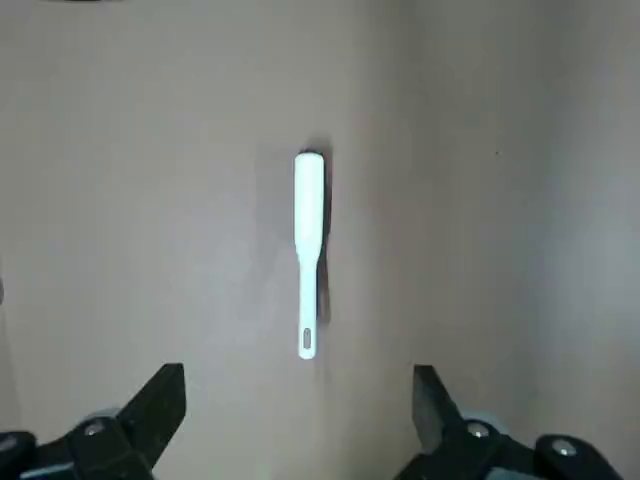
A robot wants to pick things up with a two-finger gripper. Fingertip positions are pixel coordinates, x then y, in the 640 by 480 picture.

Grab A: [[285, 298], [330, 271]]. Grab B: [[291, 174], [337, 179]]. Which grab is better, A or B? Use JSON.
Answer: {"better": "A", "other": "off_balance"}

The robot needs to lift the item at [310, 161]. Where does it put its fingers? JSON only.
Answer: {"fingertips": [[290, 250], [328, 251]]}

